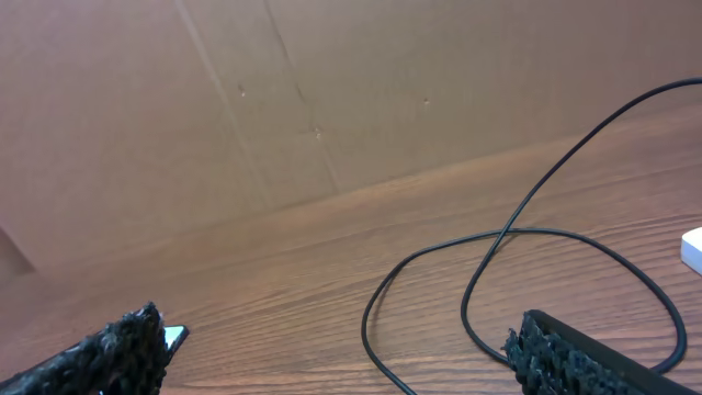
lateral move to align with the white adapter: 11 in to the right
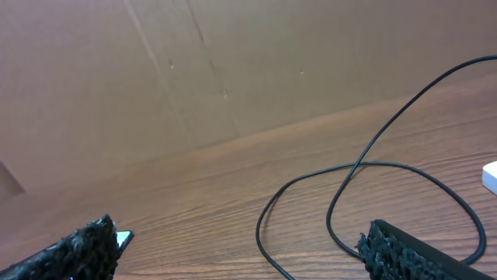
lateral move to align with the white adapter: 11 in to the right
